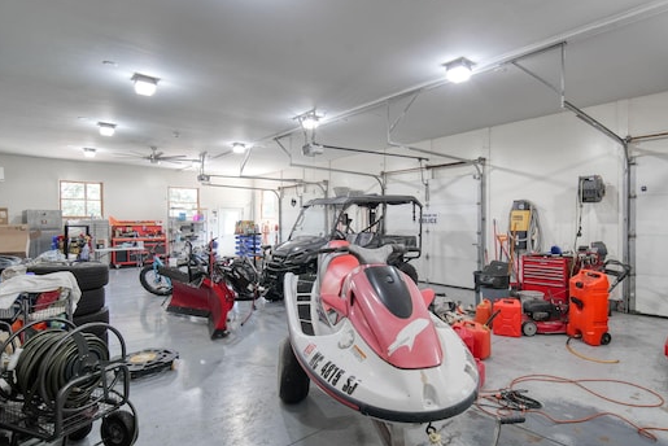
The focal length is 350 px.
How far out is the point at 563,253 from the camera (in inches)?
212

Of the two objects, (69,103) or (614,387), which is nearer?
(614,387)

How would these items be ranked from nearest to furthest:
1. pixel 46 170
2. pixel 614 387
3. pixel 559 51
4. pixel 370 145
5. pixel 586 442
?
pixel 586 442, pixel 614 387, pixel 559 51, pixel 370 145, pixel 46 170

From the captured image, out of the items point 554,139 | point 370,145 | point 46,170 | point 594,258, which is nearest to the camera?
point 594,258

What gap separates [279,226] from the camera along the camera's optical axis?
42.1 feet

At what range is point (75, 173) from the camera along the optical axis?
39.3 ft

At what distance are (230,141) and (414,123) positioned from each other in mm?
4536

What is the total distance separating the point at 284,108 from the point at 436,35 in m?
3.16

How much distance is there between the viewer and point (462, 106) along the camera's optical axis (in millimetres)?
5911

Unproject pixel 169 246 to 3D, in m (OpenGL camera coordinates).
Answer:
(-5.73, -0.85, -12.82)

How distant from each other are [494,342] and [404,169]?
5564 millimetres

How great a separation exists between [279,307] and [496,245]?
4.34 m

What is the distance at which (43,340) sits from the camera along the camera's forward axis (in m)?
2.05

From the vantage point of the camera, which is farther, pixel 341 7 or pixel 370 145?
pixel 370 145

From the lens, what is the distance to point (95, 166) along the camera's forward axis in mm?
12278

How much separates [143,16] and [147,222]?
1005 centimetres

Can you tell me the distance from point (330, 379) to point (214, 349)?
9.27ft

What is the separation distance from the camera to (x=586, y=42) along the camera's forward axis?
12.0 ft

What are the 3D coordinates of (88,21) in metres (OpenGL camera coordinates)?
(-2.32, 1.92, -3.57)

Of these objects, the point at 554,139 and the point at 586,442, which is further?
the point at 554,139

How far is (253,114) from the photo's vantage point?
658cm

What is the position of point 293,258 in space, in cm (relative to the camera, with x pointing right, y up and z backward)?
(-61, -56, -557)

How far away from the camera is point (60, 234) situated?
10909 mm
